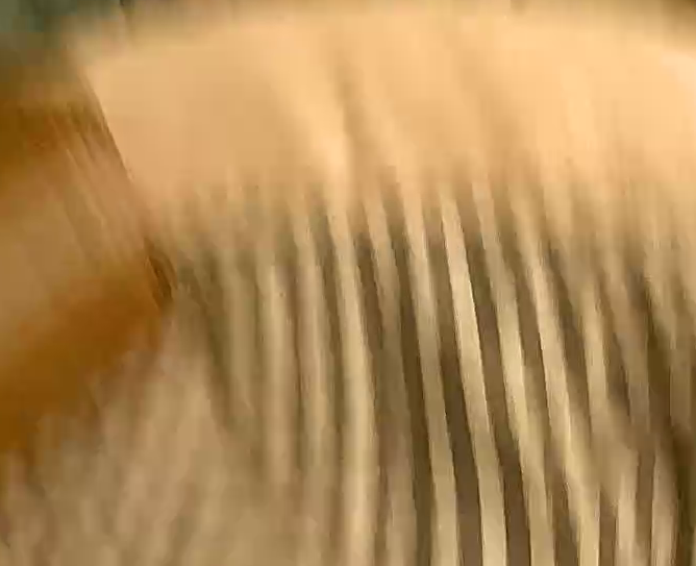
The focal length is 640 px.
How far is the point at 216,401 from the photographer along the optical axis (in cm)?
29.1

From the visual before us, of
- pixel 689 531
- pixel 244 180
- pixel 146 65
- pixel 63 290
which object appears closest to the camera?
pixel 689 531

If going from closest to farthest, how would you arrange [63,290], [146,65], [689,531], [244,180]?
[689,531] < [63,290] < [244,180] < [146,65]

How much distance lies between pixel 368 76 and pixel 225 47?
0.118m

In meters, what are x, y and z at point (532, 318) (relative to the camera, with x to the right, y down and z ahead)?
(0.079, 0.012, 0.266)

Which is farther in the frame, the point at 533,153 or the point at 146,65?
the point at 146,65

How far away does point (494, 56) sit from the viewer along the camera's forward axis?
0.453 m

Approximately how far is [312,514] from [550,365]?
0.114 metres

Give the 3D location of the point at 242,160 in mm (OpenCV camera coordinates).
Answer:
(-63, -77, 389)

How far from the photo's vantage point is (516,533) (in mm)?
223

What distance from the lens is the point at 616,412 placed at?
232 mm

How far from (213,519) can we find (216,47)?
1.202ft

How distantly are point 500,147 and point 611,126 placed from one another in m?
0.091

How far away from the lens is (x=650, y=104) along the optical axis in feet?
1.432

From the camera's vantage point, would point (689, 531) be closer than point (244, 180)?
Yes

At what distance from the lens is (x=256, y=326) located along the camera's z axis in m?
0.302

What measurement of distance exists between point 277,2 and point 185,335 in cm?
38.2

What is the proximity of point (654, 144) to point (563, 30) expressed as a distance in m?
0.155

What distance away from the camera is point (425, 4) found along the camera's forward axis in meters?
0.516

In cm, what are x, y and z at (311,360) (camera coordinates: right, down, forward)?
(-1.7, 3.5, 28.9)

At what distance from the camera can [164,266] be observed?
0.279 m

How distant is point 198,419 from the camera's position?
28.6cm
